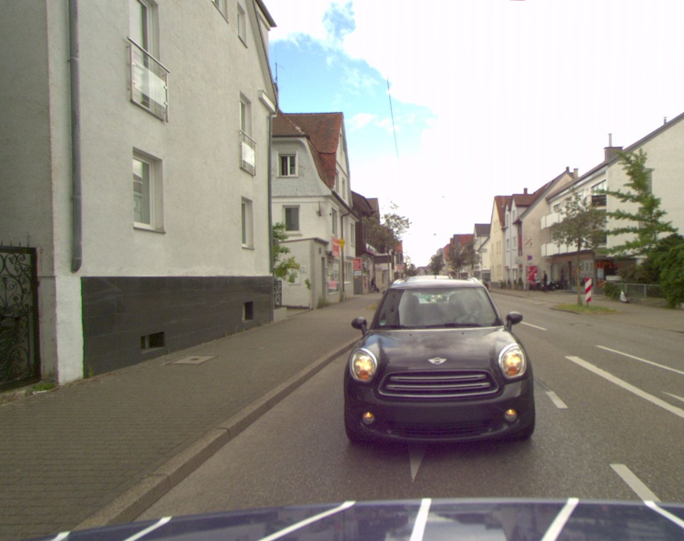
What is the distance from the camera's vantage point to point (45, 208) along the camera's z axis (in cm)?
662

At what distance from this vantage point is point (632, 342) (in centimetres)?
960

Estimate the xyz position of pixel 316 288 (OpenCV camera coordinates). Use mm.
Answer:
(-966, 898, 21690)

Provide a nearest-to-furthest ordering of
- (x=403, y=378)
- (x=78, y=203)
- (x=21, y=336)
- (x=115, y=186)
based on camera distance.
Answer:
(x=403, y=378) < (x=21, y=336) < (x=78, y=203) < (x=115, y=186)

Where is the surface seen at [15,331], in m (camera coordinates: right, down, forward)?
(-4.03, 0.80, 6.50)

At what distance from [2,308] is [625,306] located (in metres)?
21.7

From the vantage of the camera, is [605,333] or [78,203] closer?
[78,203]

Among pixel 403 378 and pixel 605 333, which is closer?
pixel 403 378

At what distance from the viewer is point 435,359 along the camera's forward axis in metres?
3.80

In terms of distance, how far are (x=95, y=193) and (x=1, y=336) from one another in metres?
2.37

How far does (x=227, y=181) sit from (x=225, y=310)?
10.8 feet

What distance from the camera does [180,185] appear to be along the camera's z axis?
981 cm

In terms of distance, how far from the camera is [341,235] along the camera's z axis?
29076 mm

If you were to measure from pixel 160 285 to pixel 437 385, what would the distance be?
6.96 meters

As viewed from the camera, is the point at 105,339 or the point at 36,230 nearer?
the point at 36,230

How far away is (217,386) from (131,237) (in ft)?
10.1

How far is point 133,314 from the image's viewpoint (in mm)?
8220

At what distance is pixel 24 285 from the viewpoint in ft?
21.6

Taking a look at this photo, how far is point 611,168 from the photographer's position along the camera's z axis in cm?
2715

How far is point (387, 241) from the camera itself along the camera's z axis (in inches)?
903

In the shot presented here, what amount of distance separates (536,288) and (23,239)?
40.2 meters

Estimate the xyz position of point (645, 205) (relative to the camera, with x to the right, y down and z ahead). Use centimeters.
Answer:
(1694, -365, 2141)

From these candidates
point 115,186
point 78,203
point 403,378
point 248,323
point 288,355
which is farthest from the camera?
point 248,323
